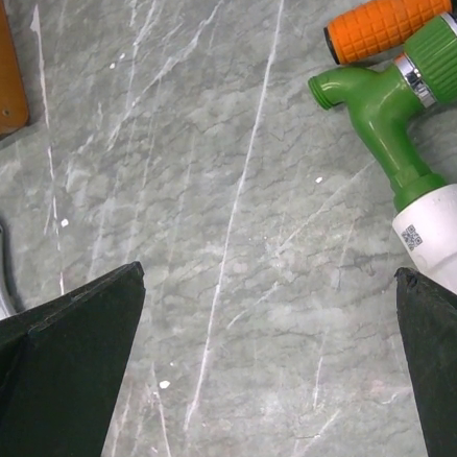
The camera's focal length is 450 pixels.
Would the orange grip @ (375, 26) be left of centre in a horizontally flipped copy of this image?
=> yes
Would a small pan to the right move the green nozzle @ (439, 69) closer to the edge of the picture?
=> no
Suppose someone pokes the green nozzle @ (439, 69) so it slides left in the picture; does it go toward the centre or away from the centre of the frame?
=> toward the centre
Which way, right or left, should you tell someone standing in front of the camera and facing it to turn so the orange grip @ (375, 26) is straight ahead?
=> left
